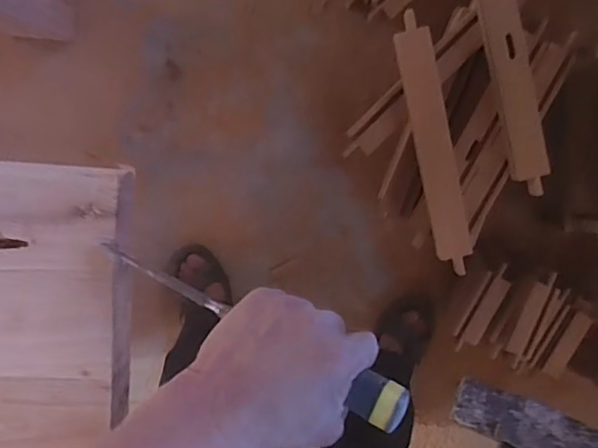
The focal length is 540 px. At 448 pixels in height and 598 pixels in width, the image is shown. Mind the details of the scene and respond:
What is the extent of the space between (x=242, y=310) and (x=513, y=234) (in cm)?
79.0

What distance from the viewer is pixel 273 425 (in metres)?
0.32

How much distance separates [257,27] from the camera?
3.322 ft

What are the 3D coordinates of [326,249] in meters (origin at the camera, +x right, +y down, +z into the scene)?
(0.056, 0.051, 1.079)

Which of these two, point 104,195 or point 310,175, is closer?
point 104,195

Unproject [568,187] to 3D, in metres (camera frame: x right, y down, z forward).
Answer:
(0.471, -0.063, 0.908)

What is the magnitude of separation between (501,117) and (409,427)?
59.2 centimetres

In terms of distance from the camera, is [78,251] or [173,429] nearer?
[173,429]

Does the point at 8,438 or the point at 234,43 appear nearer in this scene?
the point at 8,438

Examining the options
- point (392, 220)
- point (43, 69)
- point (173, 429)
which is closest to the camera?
point (173, 429)

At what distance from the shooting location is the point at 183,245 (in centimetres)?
105.7

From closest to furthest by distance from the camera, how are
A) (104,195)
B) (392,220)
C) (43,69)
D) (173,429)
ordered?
(173,429), (104,195), (392,220), (43,69)

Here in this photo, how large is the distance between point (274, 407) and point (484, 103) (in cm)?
64.2

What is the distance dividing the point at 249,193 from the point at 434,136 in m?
0.41

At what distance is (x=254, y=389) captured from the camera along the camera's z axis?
1.029 feet

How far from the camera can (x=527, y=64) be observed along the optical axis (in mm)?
750

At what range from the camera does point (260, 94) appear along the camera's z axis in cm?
103.6

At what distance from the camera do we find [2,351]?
1.512ft

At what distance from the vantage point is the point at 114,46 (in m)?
1.02

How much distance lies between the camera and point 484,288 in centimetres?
92.9

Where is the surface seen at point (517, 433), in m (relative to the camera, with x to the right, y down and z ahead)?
(0.180, 0.172, 0.434)

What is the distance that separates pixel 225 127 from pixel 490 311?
1.963 feet

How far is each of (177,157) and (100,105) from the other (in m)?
0.17
